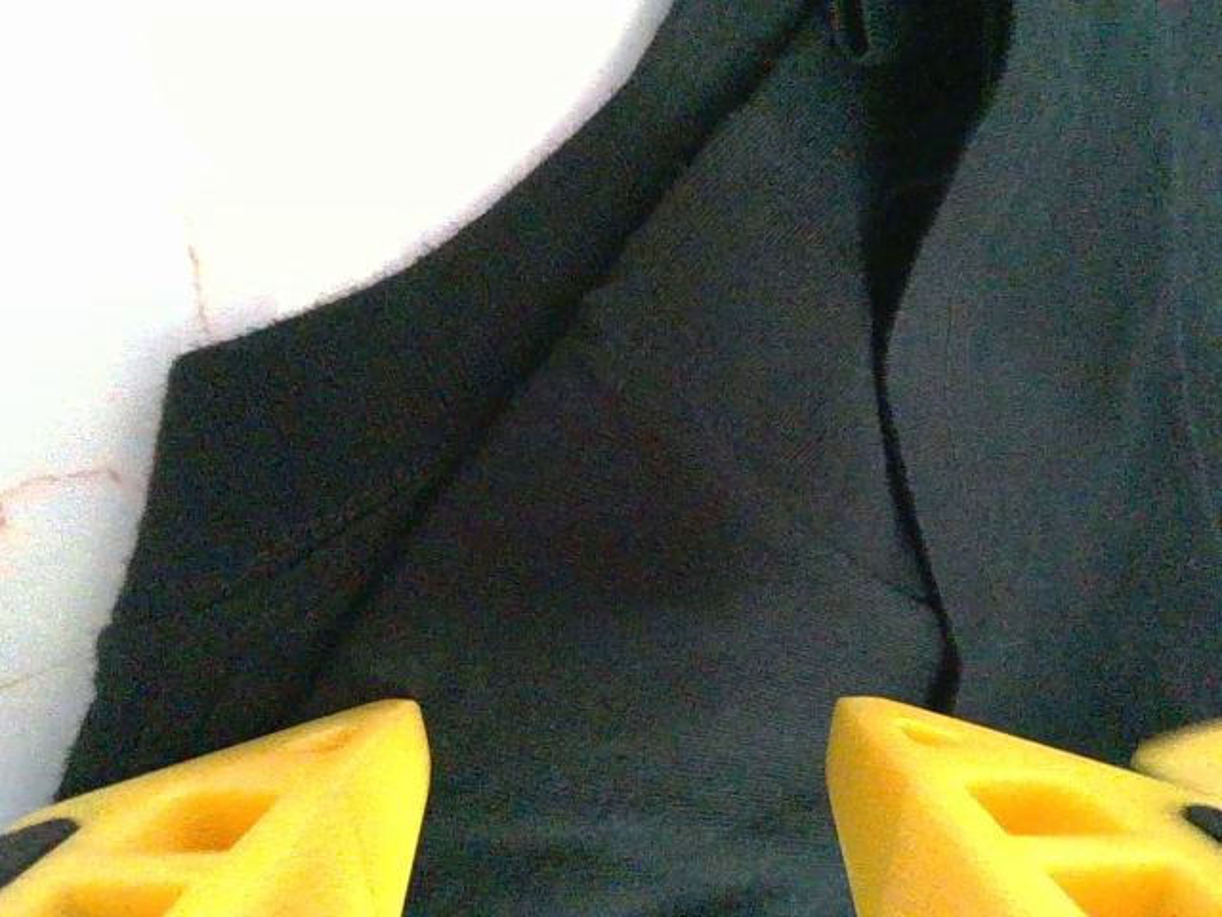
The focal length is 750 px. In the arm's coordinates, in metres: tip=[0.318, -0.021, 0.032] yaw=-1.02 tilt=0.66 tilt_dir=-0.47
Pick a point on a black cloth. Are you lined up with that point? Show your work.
Black cloth: pixel (638, 478)
Spot straight below the gripper: (591, 713)
Gap right in the image ≈ 0.009 m
Gap up in the image ≈ 0.031 m
Image right, in the arm's axes = (cos(yaw), sin(yaw)) = (cos(-1.02), sin(-1.02)) = (0.523, -0.852)
Image up, in the arm's axes = (-sin(yaw), cos(yaw)) = (0.852, 0.523)
Move = gap right × image right + gap up × image up = 0.009 × (0.523, -0.852) + 0.031 × (0.852, 0.523) = (0.031, 0.009) m
Goal = tip + move = (0.318, -0.021) + (0.031, 0.009) = (0.349, -0.012) m
Distance to move = √(0.031² + 0.009²) = 0.032 m
Lined up (within 0.02 m)? 0.032 ≥ 0.02, so no
